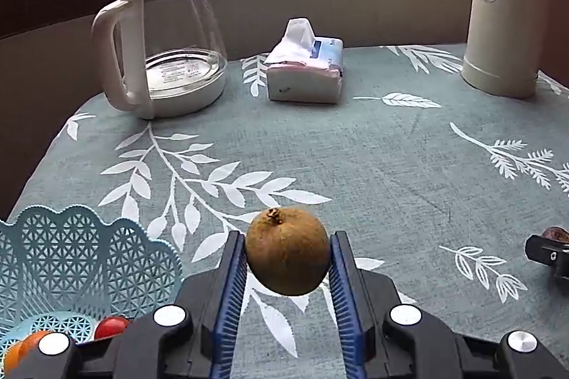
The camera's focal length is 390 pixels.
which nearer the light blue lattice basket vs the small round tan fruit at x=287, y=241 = small round tan fruit
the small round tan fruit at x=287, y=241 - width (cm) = 2.5
